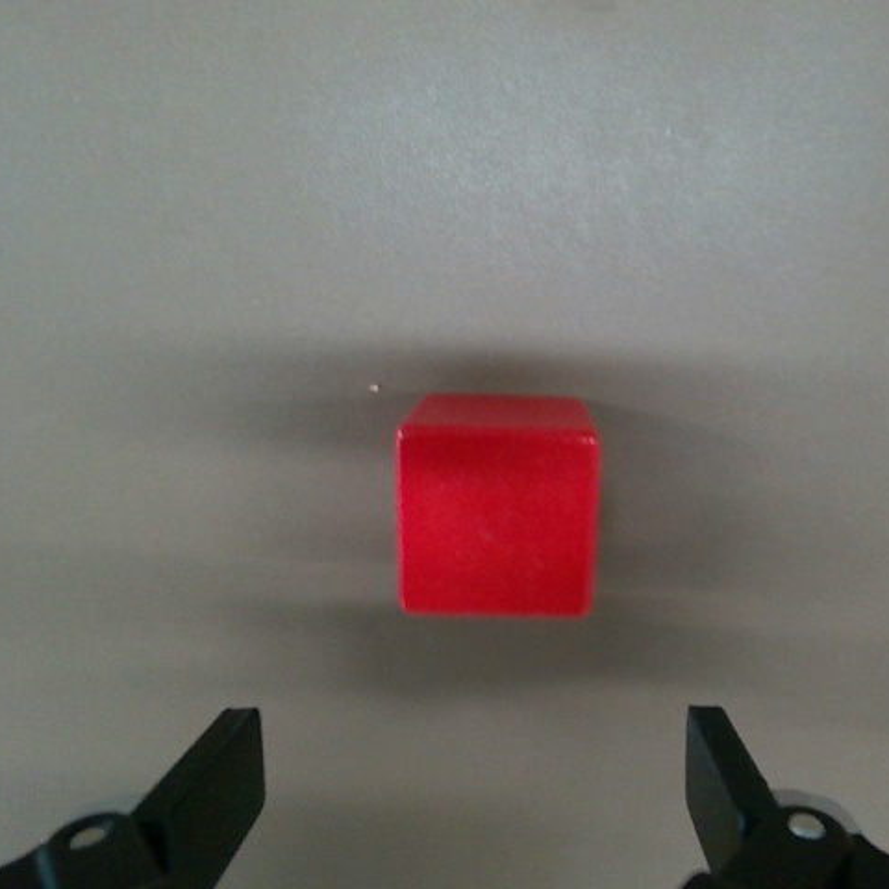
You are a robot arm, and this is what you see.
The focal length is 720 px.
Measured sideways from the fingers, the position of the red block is 5mm right.
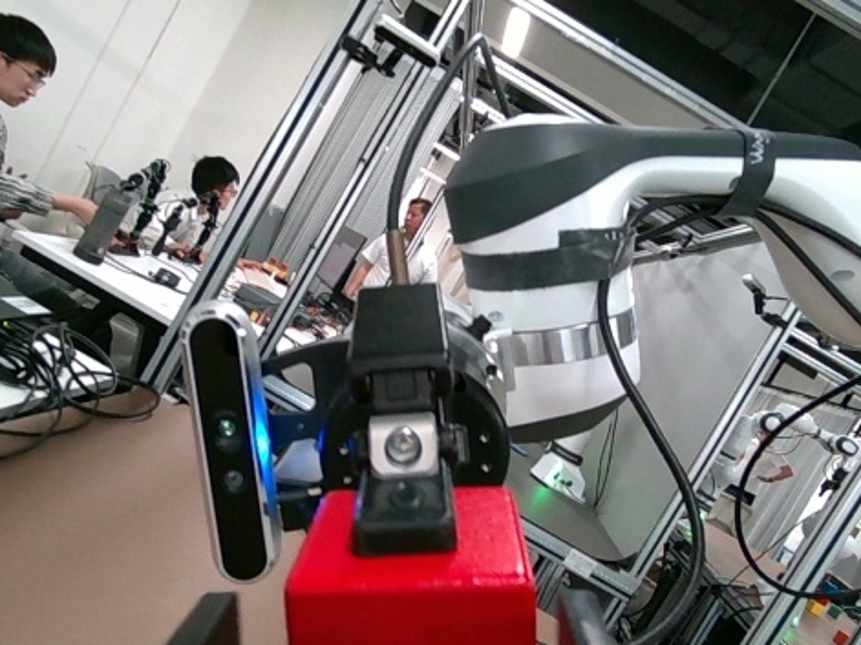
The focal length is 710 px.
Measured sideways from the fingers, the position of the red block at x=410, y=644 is 4mm right.
